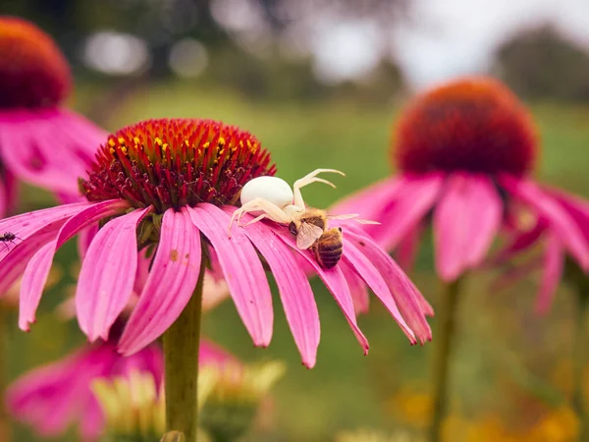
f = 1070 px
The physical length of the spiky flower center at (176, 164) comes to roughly 28 millimetres.
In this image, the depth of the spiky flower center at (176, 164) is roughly 158 millimetres.
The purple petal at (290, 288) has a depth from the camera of 135 millimetres.
